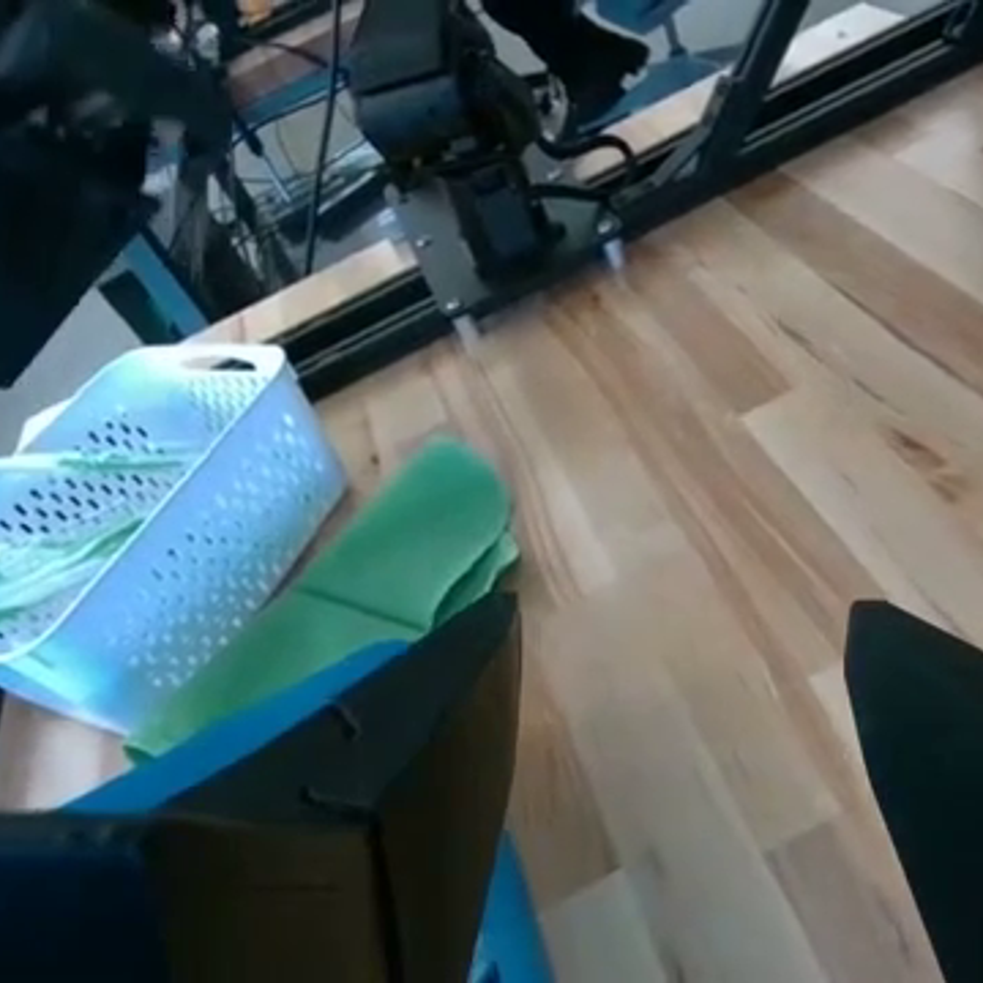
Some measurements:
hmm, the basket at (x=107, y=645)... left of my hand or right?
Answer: Left for the basket at (x=107, y=645).
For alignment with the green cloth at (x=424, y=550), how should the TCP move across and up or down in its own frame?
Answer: Shift 3.9 inches to the left and 4.4 inches down.
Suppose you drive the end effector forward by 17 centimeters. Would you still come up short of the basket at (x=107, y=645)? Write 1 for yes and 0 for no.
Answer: 1
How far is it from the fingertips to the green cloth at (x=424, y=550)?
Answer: About 12.9 inches straight-line.
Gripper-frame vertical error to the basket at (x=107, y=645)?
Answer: In the gripper's own frame, the vertical correction needed to align with the basket at (x=107, y=645) is 5.0 inches down.
